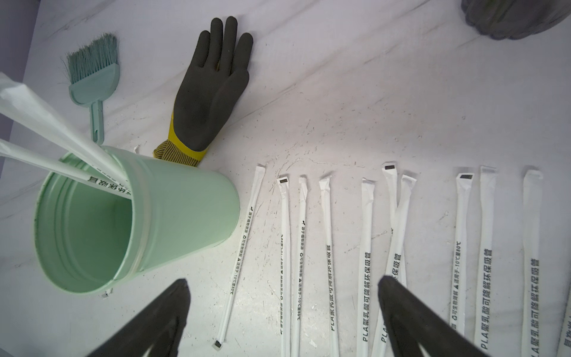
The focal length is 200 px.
Farther one, the point at (238,230) or the point at (367,259)? Format: JSON
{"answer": "point at (238,230)"}
Where along the depth axis is the point at (476,172), counting from the camera (inches)? Format: JSON
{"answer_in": 8.6}
Looking at this photo, what's the depth of the point at (419,142) (inches)? Format: JSON
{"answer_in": 9.3}
How far off is the point at (340,112) from whoever took this picture (inches)? Format: JSON
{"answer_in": 10.4}
Work out how far the point at (221,263) is from the camera's viewpoint. (Unit: inches) Format: JSON
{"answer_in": 11.1}
